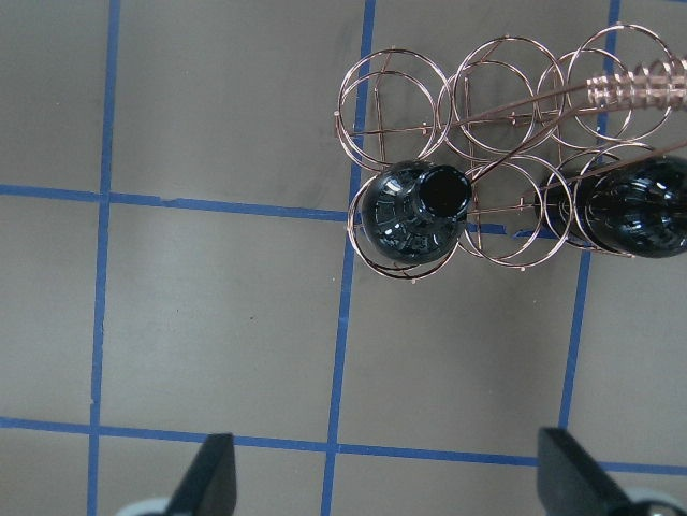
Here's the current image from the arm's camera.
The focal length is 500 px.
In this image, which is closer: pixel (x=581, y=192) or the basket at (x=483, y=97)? pixel (x=581, y=192)
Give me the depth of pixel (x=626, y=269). ~50.0 cm
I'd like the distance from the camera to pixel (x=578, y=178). ~38.1 cm
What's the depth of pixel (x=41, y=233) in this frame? ~48.8 cm
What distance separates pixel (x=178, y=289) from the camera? ~49.5 cm
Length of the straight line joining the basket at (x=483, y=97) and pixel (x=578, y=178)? ~14.6 cm
